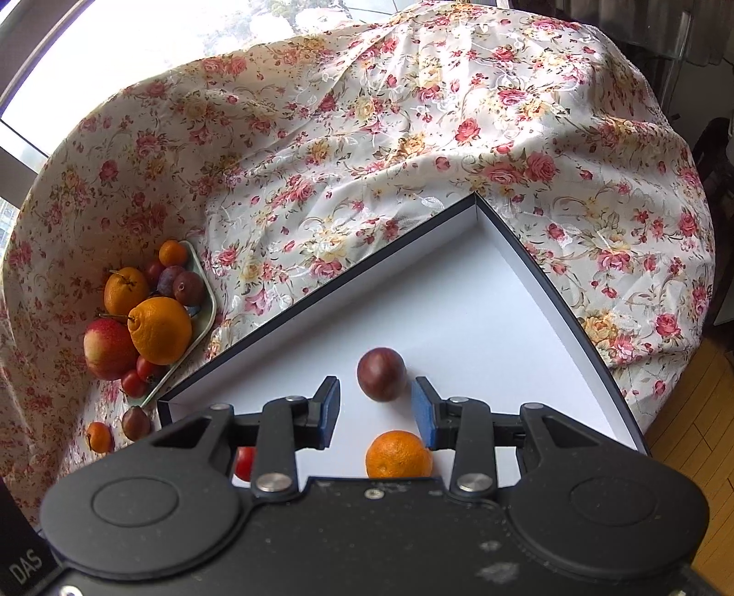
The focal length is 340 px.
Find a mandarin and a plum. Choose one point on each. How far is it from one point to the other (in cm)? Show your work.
Mandarin: at (398, 455), depth ≈ 19.0 cm
Plum: at (382, 374), depth ≈ 19.0 cm
Difference in the image plane ≈ 5.2 cm
Depth difference = 19.0 - 19.0 = 0.0 cm
Total distance = √(difference in the image plane² + depth difference²) = √(5.2² + 0.0²) = 5.2 cm
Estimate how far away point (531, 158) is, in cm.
21.2
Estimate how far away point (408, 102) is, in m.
0.307
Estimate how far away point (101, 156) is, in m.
0.267
